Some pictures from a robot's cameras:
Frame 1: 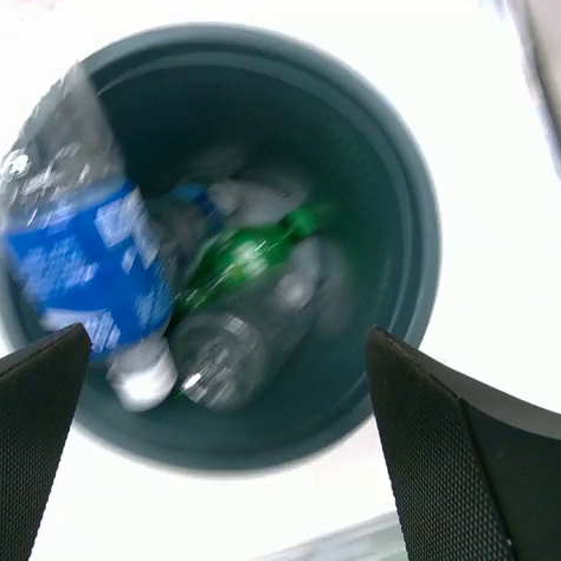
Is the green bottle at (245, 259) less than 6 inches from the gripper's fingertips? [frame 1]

no

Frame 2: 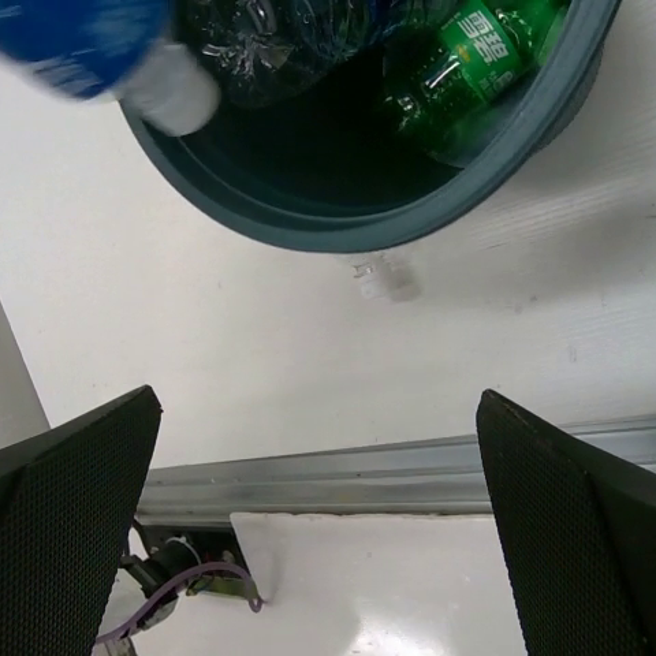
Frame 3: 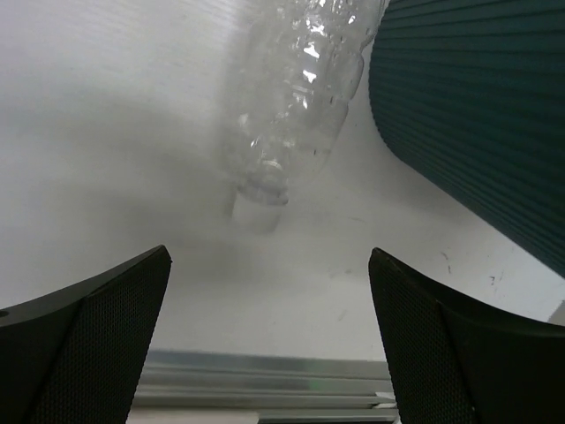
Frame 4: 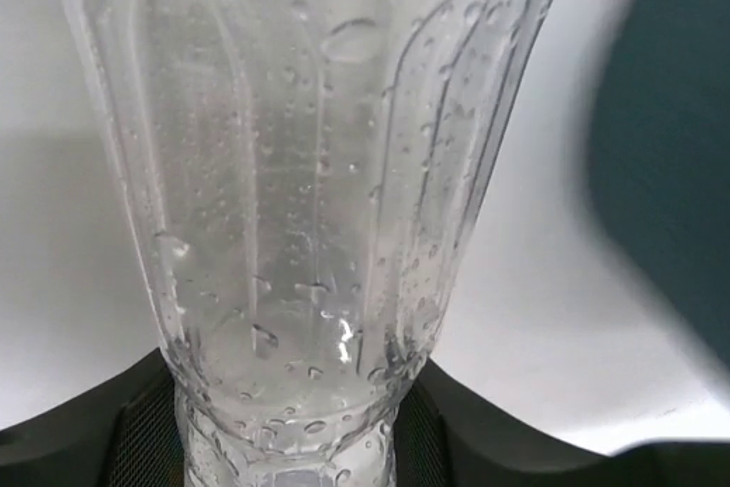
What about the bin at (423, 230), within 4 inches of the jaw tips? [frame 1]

no

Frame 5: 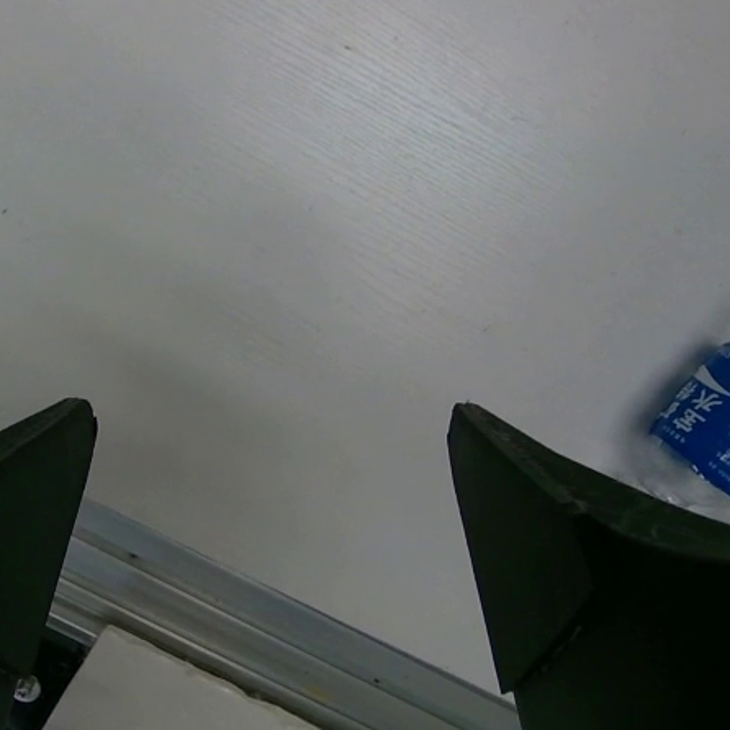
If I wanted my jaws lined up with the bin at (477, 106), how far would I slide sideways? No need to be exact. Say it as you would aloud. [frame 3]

right by three inches

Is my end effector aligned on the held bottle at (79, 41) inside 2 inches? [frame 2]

no

